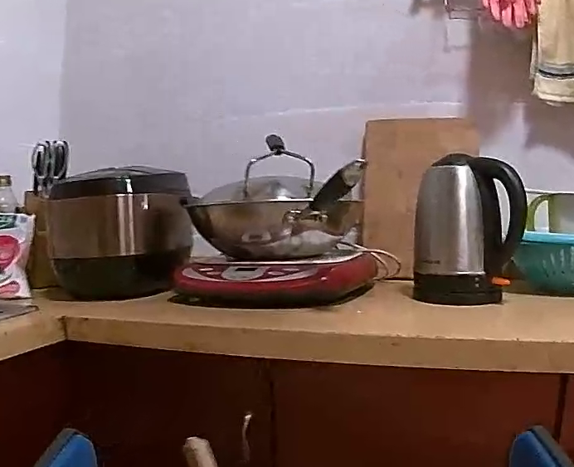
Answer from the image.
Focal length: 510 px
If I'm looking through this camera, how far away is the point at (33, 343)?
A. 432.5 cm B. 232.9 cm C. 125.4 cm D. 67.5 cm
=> D
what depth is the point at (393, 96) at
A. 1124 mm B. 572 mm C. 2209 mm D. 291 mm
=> A
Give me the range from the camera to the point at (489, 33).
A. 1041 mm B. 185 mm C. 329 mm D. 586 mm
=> A
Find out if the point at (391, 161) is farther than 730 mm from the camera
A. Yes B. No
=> A
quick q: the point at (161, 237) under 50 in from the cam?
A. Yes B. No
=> A
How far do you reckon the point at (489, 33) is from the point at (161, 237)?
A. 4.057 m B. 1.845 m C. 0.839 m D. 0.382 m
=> C
